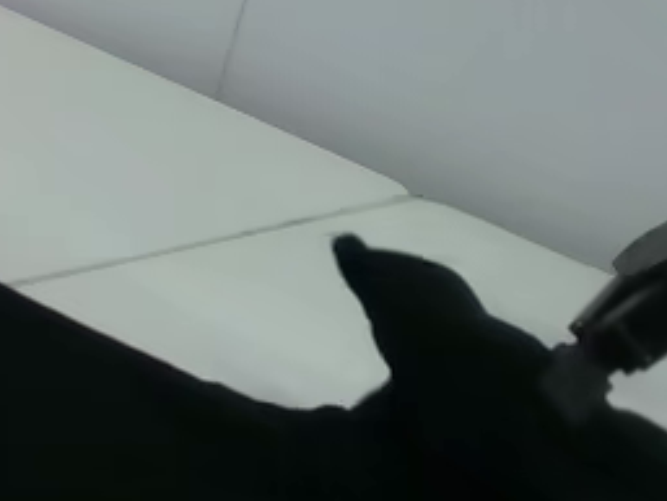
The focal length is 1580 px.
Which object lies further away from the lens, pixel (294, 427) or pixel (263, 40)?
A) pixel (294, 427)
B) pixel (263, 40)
B)
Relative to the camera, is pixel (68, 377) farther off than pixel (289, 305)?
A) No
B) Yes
A)
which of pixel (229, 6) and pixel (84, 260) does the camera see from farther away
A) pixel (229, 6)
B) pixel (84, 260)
A)
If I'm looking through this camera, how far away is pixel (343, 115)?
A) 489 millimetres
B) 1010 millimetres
B)
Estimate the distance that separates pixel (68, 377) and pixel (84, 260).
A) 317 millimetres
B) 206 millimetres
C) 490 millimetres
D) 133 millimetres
D)
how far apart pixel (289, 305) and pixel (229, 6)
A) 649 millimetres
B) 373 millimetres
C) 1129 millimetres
B)
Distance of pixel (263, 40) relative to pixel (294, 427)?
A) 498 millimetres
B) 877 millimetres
A)
